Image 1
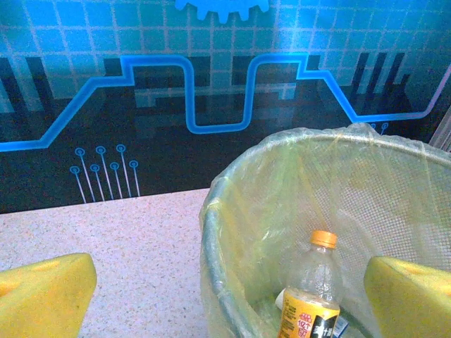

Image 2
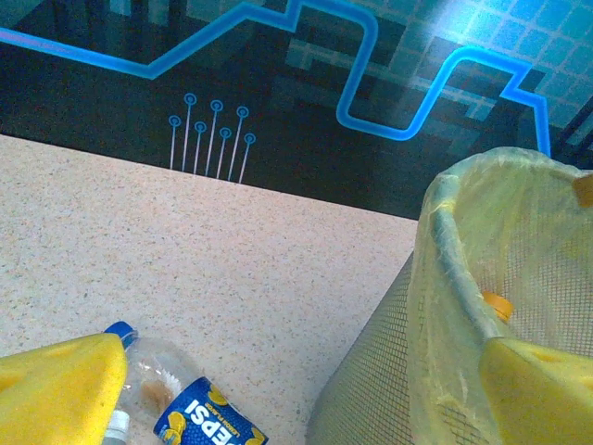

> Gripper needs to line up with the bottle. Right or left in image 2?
left
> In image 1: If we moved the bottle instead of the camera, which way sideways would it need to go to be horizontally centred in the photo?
left
